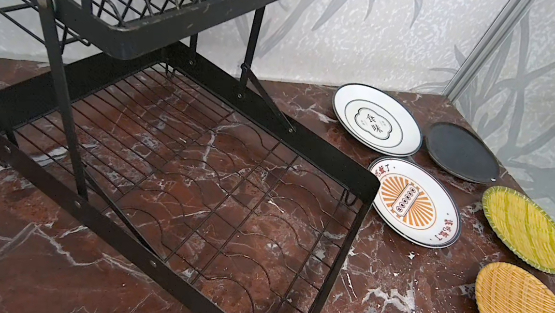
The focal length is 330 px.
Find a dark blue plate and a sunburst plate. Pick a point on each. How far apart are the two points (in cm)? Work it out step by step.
Dark blue plate: at (461, 152), depth: about 71.0 cm
Sunburst plate: at (414, 203), depth: about 56.7 cm
Offset across the image: about 18.8 cm
Depth offset = 71.0 - 56.7 = 14.3 cm
Straight-line distance = sqrt(offset across the image^2 + depth offset^2) = sqrt(18.8^2 + 14.3^2) = 23.6 cm
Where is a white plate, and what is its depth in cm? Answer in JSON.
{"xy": [376, 119], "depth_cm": 68.6}
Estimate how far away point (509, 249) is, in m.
0.557
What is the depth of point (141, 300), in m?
0.340
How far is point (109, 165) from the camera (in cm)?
42.2
